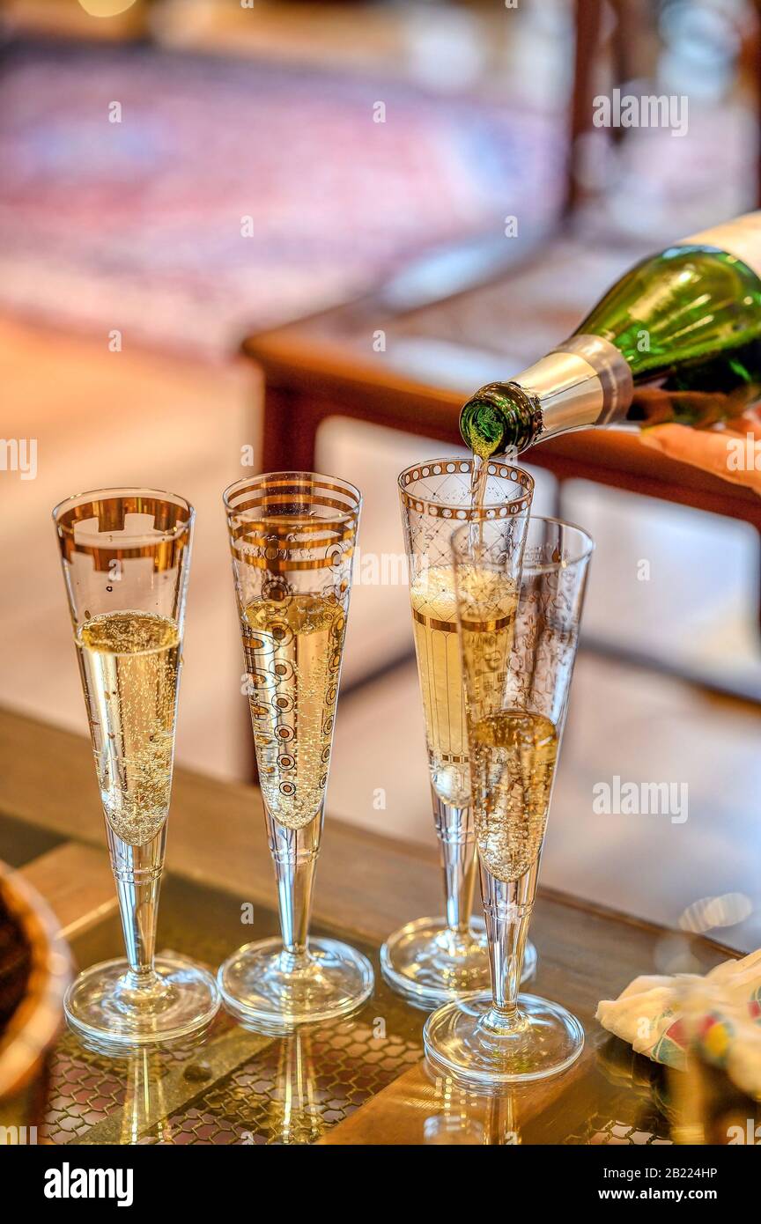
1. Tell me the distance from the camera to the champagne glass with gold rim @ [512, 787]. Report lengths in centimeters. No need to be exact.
103
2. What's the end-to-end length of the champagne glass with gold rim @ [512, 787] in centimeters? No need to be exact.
23
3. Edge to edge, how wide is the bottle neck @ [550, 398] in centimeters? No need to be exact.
4
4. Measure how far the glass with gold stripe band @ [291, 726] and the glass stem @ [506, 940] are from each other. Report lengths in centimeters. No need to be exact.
13
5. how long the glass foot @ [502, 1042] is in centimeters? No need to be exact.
7
